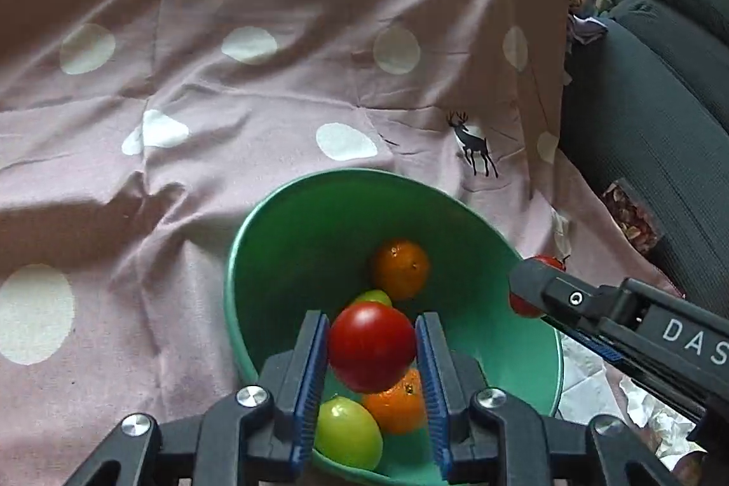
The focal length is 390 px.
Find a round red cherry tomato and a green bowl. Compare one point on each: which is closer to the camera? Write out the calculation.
Round red cherry tomato: at (370, 345), depth: about 11.0 cm
Green bowl: at (303, 247), depth: about 26.4 cm
Depths: 11.0 < 26.4
Closer to the camera: round red cherry tomato
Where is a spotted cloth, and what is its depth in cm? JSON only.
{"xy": [91, 90], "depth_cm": 29.3}
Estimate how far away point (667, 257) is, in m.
0.51
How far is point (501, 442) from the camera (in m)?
0.07
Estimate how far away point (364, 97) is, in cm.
47.2
